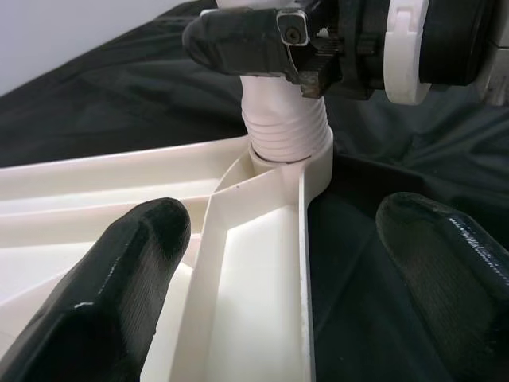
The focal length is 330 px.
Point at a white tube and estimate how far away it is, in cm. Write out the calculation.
Pixel: (287, 126)
Endpoints: (244, 119), (326, 119)
Apparent size = 326 - 244 = 82 px
Physical size ≈ 5.3 cm
Depth = focal length * physical size / apparent size = 330 * 5.3 / 82 = 21.3 cm
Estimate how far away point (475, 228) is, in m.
0.070
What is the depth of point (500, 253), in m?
0.064
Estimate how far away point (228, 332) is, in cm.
17.3
